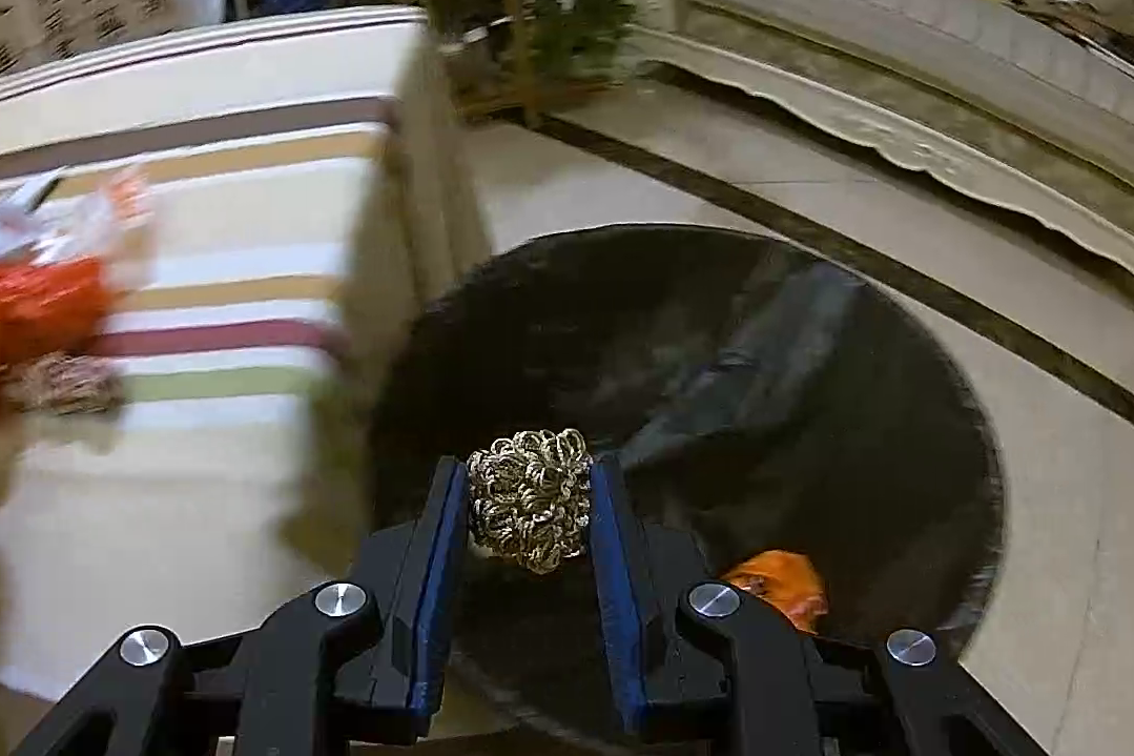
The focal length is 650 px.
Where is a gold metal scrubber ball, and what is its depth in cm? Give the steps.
Pixel: (532, 499)
Endpoints: (530, 430), (530, 571)
Span in the image = 571 - 430 = 141 px
Real span ≈ 2.7 cm
Depth = focal length * real span / span in the image = 650 * 2.7 / 141 = 12.4 cm
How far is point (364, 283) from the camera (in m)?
0.230
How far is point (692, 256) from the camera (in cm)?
34.8
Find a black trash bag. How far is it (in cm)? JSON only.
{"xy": [792, 376], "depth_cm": 31.4}
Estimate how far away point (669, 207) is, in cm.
129.9
